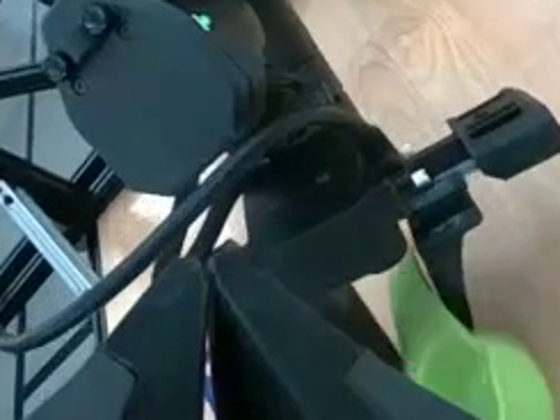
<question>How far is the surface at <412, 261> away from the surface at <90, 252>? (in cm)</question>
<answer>Roughly 41.8 cm in a straight line.</answer>
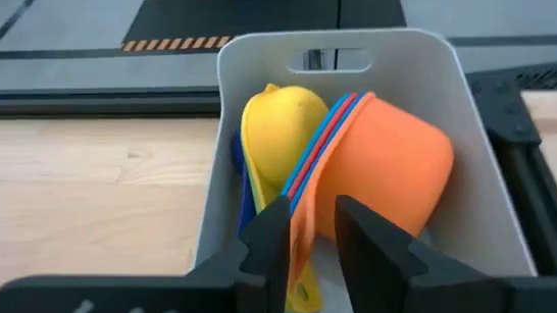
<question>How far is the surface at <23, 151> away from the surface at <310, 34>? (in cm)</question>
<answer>Roughly 25.8 cm in a straight line.</answer>
